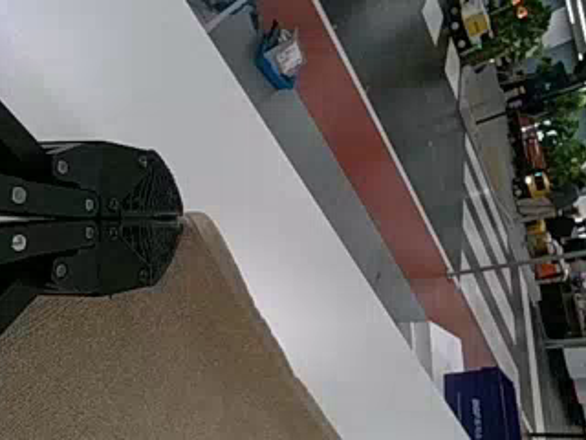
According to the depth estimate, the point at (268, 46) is 1.90 meters from the camera.
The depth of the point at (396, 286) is 2.60 meters.
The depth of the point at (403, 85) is 3.92 meters.
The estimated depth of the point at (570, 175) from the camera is 7.32 meters.
